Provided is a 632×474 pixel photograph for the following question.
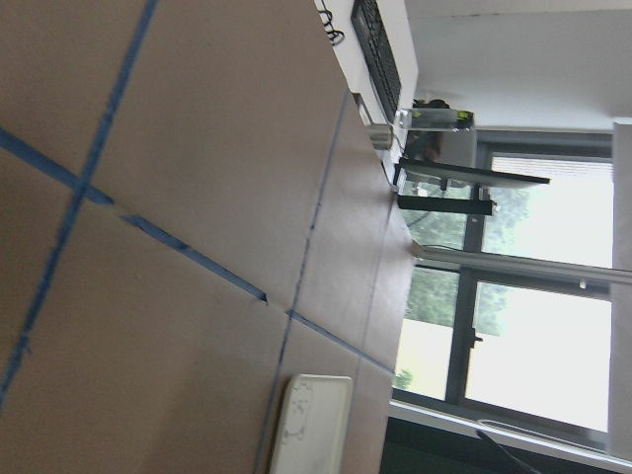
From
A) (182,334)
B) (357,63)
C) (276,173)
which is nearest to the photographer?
(182,334)

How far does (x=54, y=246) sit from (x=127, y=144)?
4.01 inches

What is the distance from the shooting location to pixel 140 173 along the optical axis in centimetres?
39.0

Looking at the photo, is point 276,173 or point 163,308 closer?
point 163,308

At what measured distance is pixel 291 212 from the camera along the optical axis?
0.66 m

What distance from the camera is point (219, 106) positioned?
1.593ft

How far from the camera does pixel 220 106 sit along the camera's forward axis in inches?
19.19

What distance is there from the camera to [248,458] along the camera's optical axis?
0.62 meters

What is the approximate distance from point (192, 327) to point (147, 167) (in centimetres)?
17.6

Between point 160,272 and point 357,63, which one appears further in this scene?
point 357,63

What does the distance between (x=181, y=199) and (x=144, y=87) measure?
0.11 metres

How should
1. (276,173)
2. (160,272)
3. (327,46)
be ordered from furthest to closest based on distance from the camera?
1. (327,46)
2. (276,173)
3. (160,272)

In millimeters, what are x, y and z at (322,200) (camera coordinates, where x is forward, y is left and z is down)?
(752, -10, -64)

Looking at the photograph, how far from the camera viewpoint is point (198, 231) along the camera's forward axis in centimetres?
47.5

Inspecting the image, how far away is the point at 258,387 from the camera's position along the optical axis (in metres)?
0.63

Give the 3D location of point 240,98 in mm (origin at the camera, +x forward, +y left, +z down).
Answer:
(519, 86, -160)

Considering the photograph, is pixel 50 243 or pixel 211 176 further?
pixel 211 176

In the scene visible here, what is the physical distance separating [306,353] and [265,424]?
13.9cm

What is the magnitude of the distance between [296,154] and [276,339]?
267 millimetres

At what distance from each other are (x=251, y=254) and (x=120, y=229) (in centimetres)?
21.4

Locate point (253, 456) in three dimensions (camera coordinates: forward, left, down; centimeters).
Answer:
(63.1, 8.7, 29.8)

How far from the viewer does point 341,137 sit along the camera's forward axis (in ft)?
2.63

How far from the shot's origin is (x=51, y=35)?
0.31 metres
